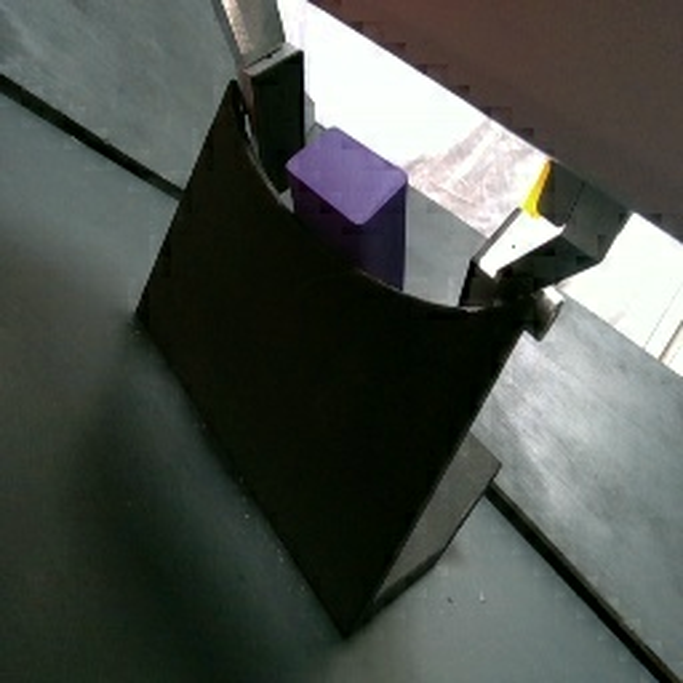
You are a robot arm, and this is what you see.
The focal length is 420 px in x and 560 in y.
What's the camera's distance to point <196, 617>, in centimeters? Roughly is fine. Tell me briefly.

In camera coordinates, point <196, 617> has a depth of 8 centimeters.

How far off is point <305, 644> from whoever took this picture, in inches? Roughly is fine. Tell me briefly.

The camera sees point <305, 644> at a depth of 4 inches.

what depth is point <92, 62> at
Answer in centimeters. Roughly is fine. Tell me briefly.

The camera sees point <92, 62> at a depth of 32 centimeters.

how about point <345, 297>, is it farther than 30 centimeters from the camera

no

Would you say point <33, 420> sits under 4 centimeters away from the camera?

no

